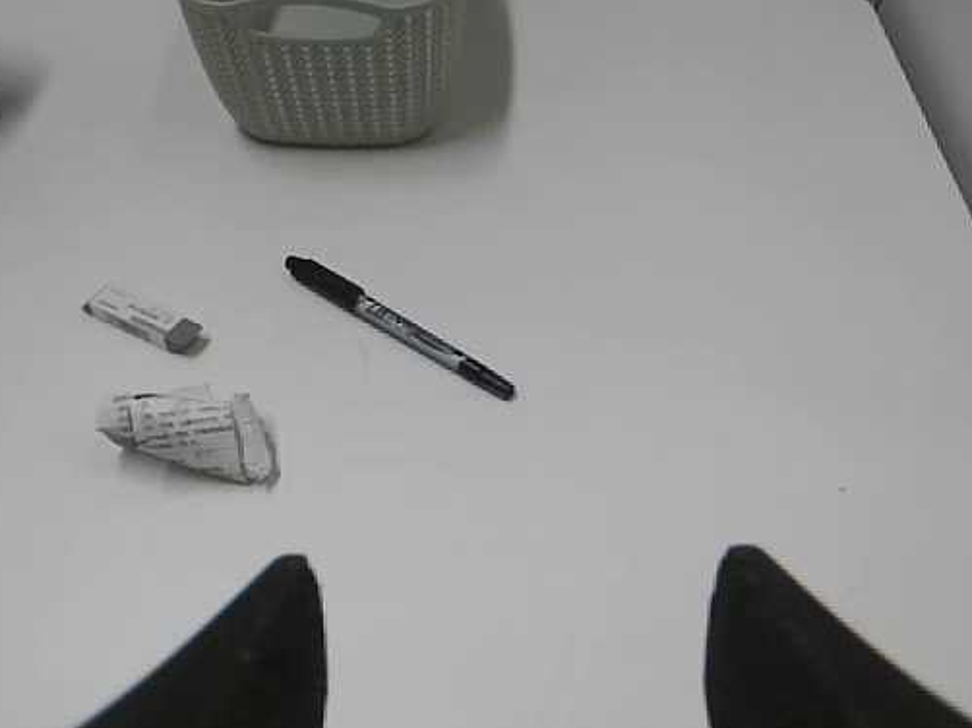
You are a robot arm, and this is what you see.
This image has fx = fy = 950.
how far is the waste paper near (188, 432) in front of gripper along the direction its pointing
Give it in meters.
Answer: around 0.25 m
What lateral offset separates the waste paper from the gripper's fingertips, in meters?
Answer: left by 0.13 m
